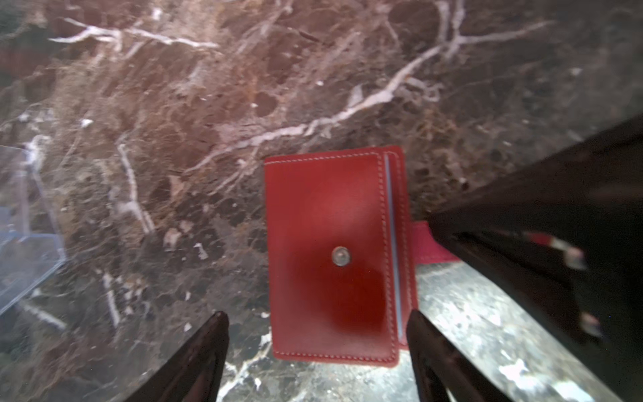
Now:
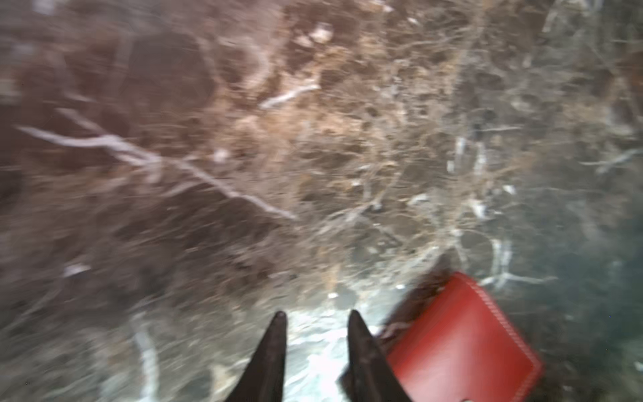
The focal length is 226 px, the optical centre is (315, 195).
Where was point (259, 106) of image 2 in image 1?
out of view
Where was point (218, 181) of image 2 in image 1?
[158, 35]
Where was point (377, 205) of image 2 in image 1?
[289, 9]
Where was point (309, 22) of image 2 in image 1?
out of view
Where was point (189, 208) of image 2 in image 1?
[142, 62]
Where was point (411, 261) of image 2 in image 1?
[330, 54]
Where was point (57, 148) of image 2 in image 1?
[68, 47]
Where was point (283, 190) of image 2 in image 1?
[204, 25]
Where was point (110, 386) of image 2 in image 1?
[113, 195]
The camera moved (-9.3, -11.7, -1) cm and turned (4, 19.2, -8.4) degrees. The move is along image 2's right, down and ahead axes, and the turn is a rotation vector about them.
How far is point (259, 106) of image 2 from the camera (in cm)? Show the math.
In image 1: out of view, so can't triangulate
Depth ≈ 15.3 cm
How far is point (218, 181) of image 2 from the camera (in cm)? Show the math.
In image 1: (158, 35)
Lens distortion: small, but non-square pixels can throw off triangulation
Depth ≈ 14.5 cm
